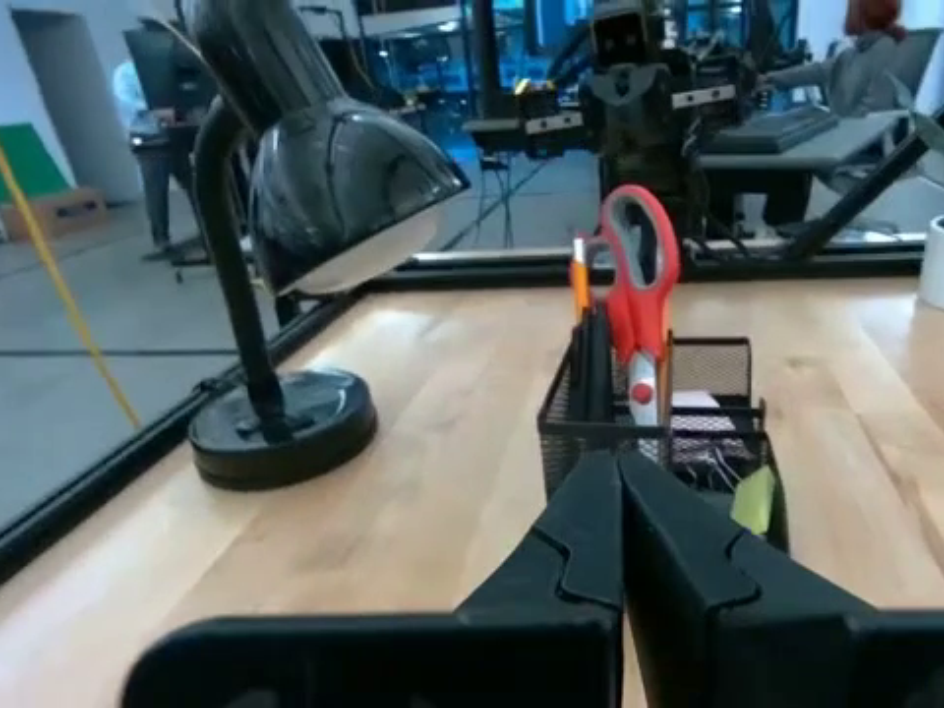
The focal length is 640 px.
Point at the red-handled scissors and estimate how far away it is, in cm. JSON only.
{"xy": [640, 248], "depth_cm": 33.5}
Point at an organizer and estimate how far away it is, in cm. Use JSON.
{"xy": [710, 360], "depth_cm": 46.4}
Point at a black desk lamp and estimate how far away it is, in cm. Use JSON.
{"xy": [353, 183], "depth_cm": 33.3}
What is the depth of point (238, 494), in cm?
41.3
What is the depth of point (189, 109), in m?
3.838
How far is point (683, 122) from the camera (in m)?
0.526
